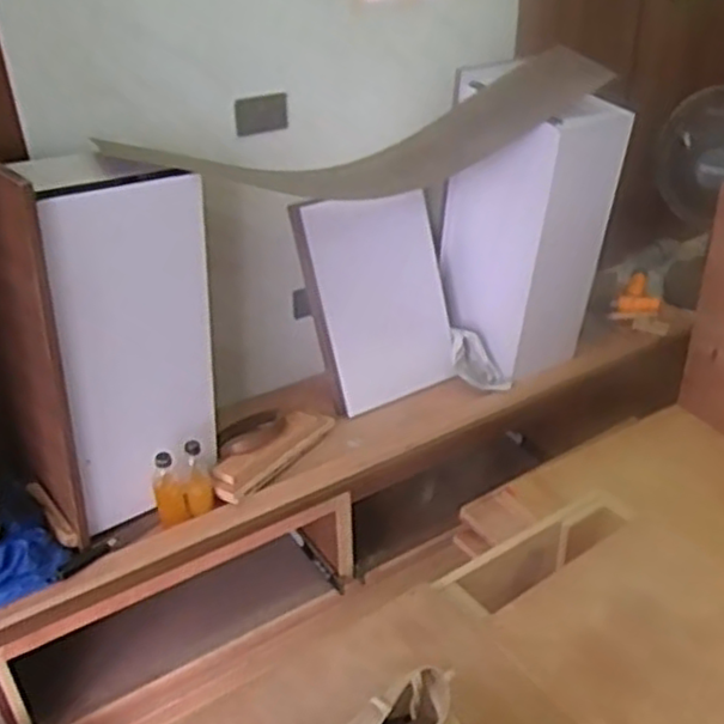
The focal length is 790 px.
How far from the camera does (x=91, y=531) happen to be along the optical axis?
1494mm

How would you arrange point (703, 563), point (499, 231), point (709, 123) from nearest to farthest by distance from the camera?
point (703, 563) < point (499, 231) < point (709, 123)

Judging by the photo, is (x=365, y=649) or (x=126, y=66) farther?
(x=126, y=66)

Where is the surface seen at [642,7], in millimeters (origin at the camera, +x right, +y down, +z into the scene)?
(702, -887, 1979)

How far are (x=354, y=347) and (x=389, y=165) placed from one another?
1.448 feet

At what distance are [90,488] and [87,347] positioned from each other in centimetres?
27.1

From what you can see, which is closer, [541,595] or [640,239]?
[541,595]

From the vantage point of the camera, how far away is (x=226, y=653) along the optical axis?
1.708 meters

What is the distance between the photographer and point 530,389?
1974mm

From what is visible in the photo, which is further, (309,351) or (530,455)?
(530,455)

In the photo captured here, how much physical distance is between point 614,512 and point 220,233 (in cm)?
93.3

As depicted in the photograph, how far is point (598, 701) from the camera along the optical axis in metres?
0.979

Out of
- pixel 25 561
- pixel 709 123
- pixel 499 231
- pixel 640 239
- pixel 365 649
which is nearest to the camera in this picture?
pixel 365 649

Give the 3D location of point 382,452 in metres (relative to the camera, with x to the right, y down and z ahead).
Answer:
(0.045, 0.202, 1.743)

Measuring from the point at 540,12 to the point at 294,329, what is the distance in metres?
0.959

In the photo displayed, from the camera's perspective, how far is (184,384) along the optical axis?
1.522 meters

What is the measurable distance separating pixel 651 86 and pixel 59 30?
151.6 centimetres

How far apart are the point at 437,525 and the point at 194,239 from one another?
1.009 m

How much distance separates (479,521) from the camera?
1.749 metres

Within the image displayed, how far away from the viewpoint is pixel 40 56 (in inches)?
53.55

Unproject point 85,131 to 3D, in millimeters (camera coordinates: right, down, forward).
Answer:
(-508, -425, 1470)

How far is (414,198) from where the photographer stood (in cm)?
179.1

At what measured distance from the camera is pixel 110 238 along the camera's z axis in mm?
1320
